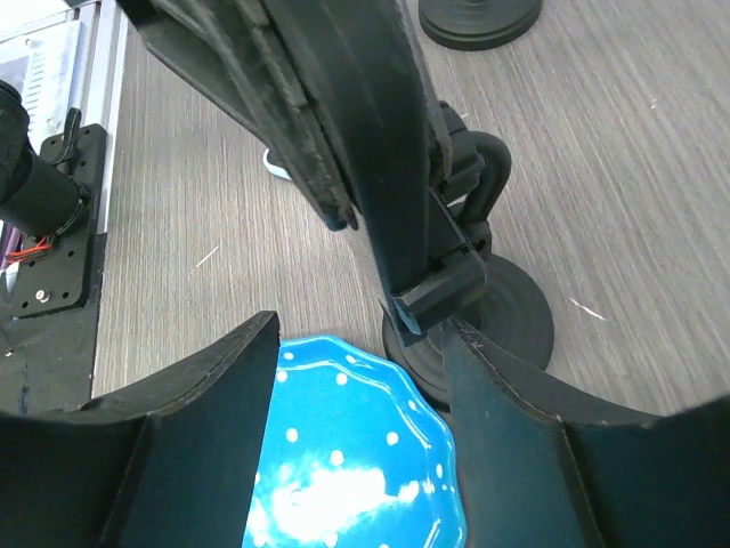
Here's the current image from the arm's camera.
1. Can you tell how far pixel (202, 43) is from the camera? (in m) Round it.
0.10 metres or so.
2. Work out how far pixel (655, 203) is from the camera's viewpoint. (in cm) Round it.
That's 31 centimetres.
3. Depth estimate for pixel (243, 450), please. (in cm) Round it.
It's 11 centimetres away.
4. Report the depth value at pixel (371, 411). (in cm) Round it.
Maybe 29 centimetres.
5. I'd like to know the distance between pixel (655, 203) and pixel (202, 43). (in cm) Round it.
Around 32 centimetres.
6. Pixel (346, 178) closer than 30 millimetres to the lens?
no
